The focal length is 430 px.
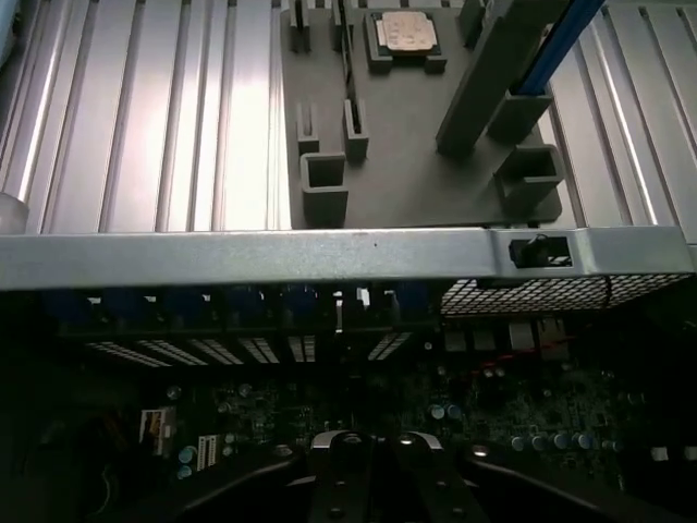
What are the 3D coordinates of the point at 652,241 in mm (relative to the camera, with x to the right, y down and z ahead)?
(99, -8, 137)

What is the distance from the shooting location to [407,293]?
0.16 metres

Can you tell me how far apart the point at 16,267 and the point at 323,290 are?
9.5cm

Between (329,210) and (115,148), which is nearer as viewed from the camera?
(329,210)

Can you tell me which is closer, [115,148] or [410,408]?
[410,408]

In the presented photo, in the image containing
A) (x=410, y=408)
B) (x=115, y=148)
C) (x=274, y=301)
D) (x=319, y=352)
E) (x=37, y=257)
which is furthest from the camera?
(x=115, y=148)

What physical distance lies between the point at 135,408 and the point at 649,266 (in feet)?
0.82

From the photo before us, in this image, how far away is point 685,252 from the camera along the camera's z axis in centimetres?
13.7

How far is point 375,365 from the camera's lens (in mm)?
266

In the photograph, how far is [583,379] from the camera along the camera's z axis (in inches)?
10.66

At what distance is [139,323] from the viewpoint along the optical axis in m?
0.16

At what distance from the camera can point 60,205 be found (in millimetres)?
312

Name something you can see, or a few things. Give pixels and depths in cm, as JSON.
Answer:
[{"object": "motherboard", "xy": [490, 403], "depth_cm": 26.2}]

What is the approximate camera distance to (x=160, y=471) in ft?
0.78

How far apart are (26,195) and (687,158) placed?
534 millimetres

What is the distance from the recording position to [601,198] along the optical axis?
1.138ft

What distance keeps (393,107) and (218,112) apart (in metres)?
0.14

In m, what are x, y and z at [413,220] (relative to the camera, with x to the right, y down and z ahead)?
(0.050, -0.035, 0.323)
